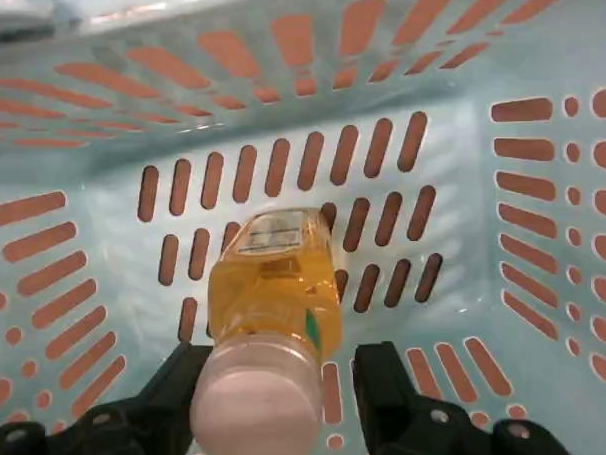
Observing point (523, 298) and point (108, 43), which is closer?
point (108, 43)

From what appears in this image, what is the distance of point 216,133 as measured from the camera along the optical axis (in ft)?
0.807

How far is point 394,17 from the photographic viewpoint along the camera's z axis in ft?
0.357

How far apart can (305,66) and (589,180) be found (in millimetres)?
125

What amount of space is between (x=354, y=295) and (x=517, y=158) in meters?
0.135

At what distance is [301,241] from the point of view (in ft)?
0.611

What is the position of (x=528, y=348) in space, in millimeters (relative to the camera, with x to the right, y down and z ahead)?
(129, 69, 215)

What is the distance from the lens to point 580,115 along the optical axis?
0.153m

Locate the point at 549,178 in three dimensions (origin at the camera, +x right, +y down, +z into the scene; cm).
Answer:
(11.7, -2.3, 18.0)

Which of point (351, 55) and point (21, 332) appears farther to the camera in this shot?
point (21, 332)

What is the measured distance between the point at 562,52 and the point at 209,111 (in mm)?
161

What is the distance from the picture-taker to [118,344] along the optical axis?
0.264m

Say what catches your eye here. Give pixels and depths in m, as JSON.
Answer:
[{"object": "juice bottle", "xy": [274, 300], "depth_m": 0.151}, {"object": "blue basket", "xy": [549, 238], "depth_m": 0.188}]

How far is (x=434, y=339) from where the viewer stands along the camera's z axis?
0.863 ft

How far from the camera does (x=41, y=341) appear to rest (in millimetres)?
205

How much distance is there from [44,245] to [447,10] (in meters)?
0.227

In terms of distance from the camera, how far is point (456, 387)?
22.0 centimetres

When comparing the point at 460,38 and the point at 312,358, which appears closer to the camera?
the point at 312,358
